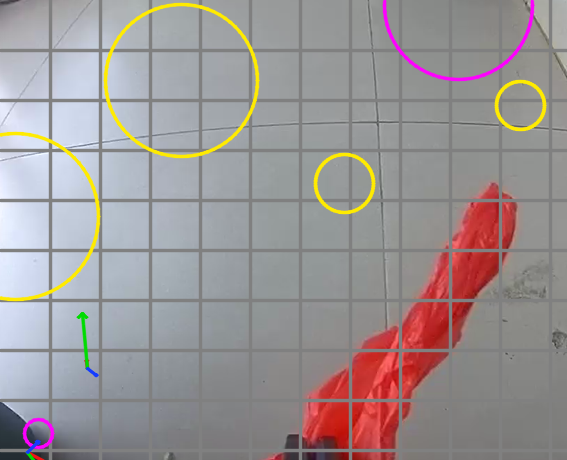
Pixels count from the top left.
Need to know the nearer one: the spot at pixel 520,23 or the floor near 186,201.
the floor near 186,201
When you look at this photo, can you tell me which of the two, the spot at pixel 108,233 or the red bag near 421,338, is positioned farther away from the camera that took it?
the spot at pixel 108,233
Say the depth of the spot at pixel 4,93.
81.0 cm
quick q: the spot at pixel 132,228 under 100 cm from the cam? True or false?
true
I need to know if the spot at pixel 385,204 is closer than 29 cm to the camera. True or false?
false
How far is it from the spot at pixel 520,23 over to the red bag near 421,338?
77.4 cm
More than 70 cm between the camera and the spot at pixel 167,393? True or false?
false
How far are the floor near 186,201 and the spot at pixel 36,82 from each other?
47.1 cm
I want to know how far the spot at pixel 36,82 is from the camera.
80.5 cm
